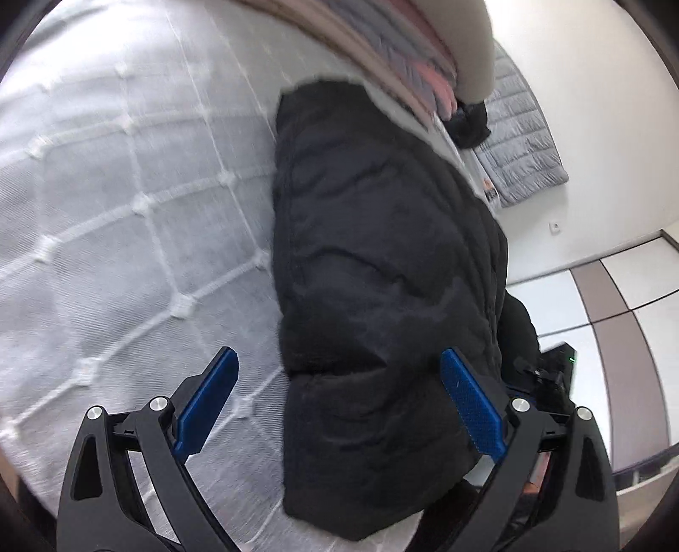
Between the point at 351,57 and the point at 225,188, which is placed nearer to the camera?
the point at 225,188

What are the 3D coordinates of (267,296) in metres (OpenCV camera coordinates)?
(-0.046, 0.012, 0.166)

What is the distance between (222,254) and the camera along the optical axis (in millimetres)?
150

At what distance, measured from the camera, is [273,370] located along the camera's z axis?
0.502 feet

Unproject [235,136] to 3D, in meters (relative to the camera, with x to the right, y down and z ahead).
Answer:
(-0.083, -0.114, 0.180)

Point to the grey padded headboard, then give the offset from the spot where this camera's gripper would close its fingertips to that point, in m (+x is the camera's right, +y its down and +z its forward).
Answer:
[526,144], offset (1.269, -0.927, 1.114)

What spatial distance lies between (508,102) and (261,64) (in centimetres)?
179.8

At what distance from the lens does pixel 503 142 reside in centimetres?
131.8

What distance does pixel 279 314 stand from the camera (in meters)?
0.169

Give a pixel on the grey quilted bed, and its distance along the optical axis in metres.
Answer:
(127, 212), 0.108 metres

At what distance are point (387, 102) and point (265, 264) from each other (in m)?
0.555

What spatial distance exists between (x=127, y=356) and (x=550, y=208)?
7.179 feet

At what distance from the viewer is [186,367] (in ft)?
0.375

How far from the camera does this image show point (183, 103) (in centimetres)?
14.7

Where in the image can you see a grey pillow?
(469, 51)

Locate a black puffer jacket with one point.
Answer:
(382, 263)

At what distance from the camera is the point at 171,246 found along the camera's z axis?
0.126 m

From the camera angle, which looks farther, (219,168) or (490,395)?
(219,168)

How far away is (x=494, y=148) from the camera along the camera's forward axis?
1.363 metres

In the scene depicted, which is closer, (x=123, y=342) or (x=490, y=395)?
(x=490, y=395)

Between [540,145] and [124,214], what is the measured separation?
6.674ft
